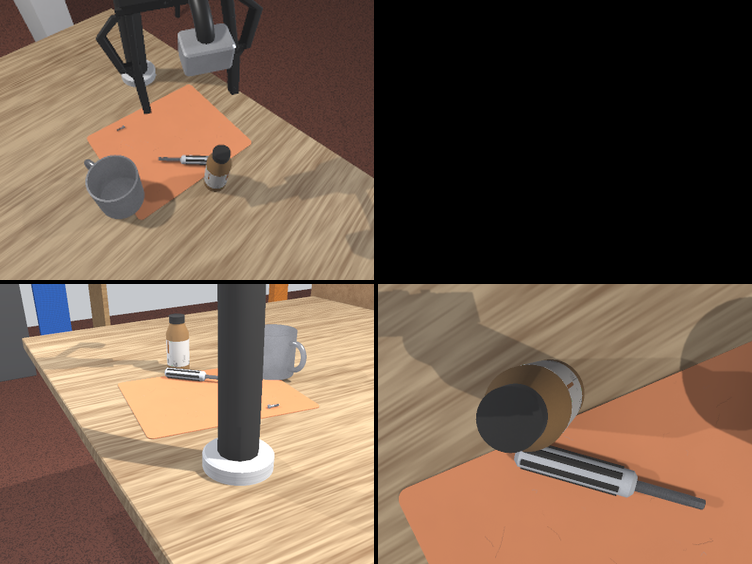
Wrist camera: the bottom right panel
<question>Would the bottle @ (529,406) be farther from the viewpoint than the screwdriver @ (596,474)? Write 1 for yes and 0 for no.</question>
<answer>0</answer>
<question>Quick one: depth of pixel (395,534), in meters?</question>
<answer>0.364 meters from the camera.</answer>
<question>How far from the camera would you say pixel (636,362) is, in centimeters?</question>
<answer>It's about 32.1 centimeters away.</answer>
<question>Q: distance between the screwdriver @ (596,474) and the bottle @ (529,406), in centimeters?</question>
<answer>My estimate is 10.9 centimeters.</answer>
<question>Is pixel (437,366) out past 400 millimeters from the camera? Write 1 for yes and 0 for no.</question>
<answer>0</answer>
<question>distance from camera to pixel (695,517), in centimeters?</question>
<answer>About 33.1 centimeters.</answer>
